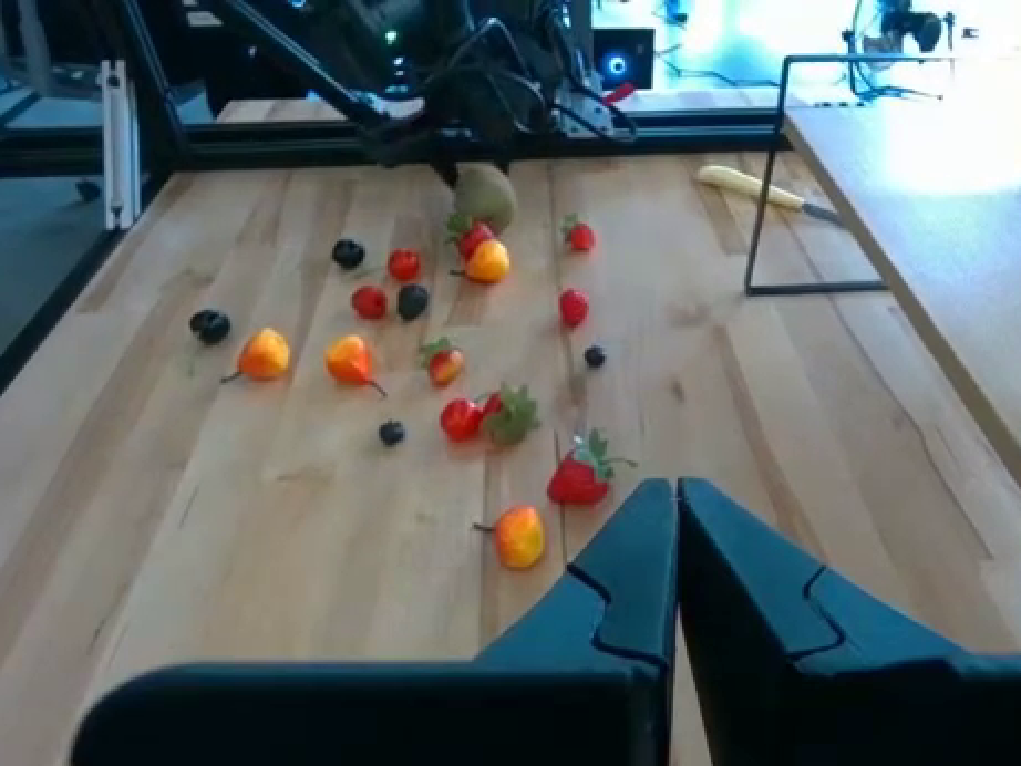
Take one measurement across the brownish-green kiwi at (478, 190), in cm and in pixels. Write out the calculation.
Real size ≈ 5.6 cm
Edges: (458, 180), (515, 210)
Size in the image = sqrt((515 - 458)^2 + (210 - 180)^2) = 64 px
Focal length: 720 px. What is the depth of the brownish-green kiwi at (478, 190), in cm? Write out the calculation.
Depth = focal length * real size / size in the image = 720 * 5.6 / 64 = 63.0 cm
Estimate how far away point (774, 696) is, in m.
0.066
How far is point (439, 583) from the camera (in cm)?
36.9
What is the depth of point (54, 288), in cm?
55.8
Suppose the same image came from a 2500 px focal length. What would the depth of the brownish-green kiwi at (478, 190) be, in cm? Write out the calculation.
Depth = focal length * real size / size in the image = 2500 * 5.6 / 64 = 218.8 cm
